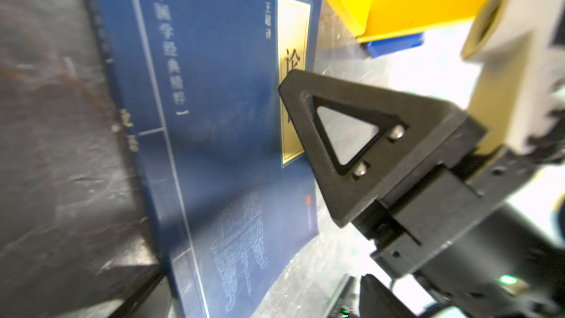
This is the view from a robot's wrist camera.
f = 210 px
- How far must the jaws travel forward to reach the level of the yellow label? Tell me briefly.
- About 0.10 m, forward only.
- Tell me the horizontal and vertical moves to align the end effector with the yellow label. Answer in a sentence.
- Move 0.02 m to the right and 0.11 m up.
